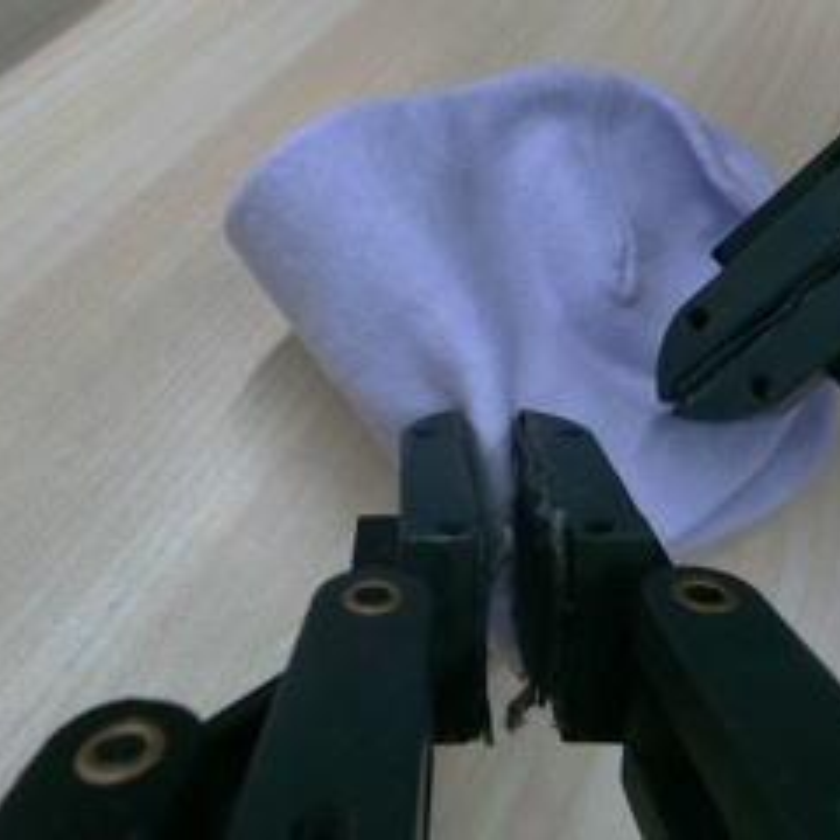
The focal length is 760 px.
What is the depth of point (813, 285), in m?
0.095
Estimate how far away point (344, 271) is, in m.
0.094
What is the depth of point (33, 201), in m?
0.147
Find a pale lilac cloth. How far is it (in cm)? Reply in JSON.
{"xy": [512, 229], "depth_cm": 11.9}
